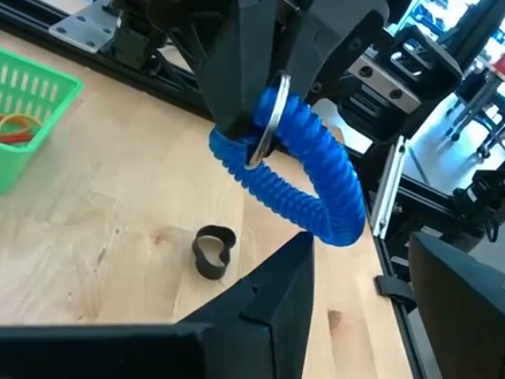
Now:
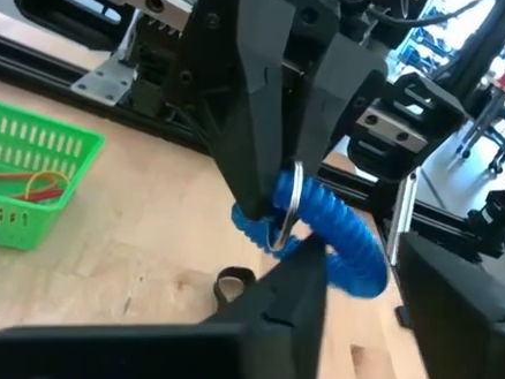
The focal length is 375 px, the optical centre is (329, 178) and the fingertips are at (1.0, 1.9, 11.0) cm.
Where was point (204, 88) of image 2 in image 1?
[193, 10]
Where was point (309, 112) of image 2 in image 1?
[301, 38]
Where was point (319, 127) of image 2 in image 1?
[311, 56]
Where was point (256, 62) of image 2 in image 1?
out of view
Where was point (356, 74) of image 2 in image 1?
[354, 11]
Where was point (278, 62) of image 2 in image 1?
out of view
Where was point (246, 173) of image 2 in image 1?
[228, 90]
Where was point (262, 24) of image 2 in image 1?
out of view
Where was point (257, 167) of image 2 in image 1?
[241, 81]
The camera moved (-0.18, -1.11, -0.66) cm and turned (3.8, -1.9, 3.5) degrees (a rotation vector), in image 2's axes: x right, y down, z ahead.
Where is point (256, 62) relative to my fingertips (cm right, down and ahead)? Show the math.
In image 1: out of view, so can't triangulate
Depth ~ 11.9 cm
Right of the camera = (x - centre x) * depth / focal length = (256 - 329) * 11.9 / 375 = -2.3 cm
Down from the camera = (y - centre y) * depth / focal length = (62 - 178) * 11.9 / 375 = -3.7 cm
From the fingertips = (right, down, depth) - fingertips = (-2.3, -3.7, 11.9) - (1.0, 1.9, 11.0) = (-3.3, -5.6, 0.9) cm
Between the fingers? no
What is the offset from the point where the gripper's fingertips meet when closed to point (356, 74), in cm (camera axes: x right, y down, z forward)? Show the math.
In image 1: (354, 11)
Lens distortion: small
Corrected for the turn = (354, 11) rotated by (-3.8, 1.9, -3.5) degrees = (356, 38)
Shift in y = 38 - 74 = -36 px
Pixels from centre = 38 - 178 = -140 px
Depth = (focal length * move down - pixels from centre * move ahead) / shift = (375 * (-1.11) - (-140) * (-0.66)) / (-36) = (-416.25 - 92.4) / (-36) = -508.65 / (-36) = 14.1 cm
Right of the camera = (x - centre x) * depth / focal length = (356 - 329) * 14.1 / 375 = 1.0 cm
Down from the camera = (y - centre y) * depth / focal length = (74 - 178) * 14.1 / 375 = -3.9 cm
From the fingertips = (right, down, depth) - fingertips = (1.0, -3.9, 14.1) - (1.0, 1.9, 11.0) = (0.0, -5.8, 3.1) cm
Between the fingers? no
